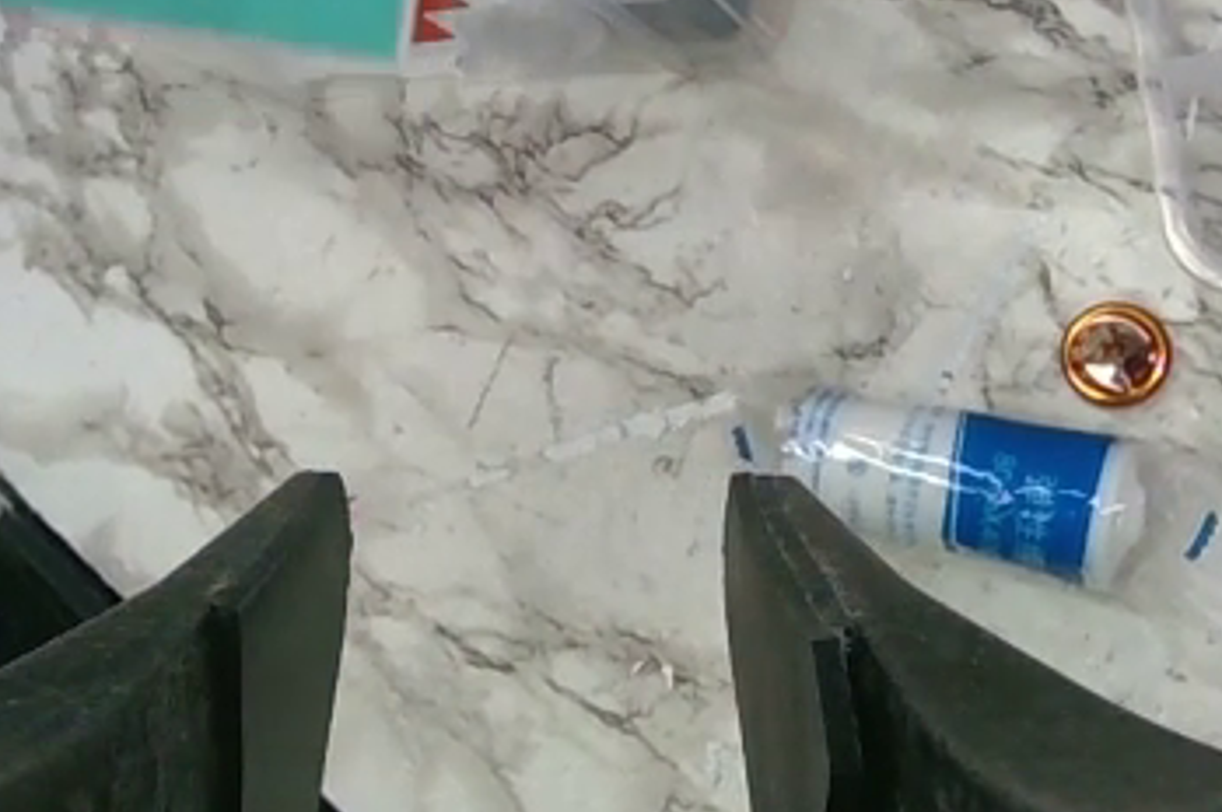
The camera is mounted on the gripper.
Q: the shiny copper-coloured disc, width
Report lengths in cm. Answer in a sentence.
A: A grasp on the shiny copper-coloured disc requires a jaw opening of about 2.5 cm.
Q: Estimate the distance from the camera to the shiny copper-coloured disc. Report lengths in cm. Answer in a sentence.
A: The picture puts the shiny copper-coloured disc at a depth of 33.3 cm.
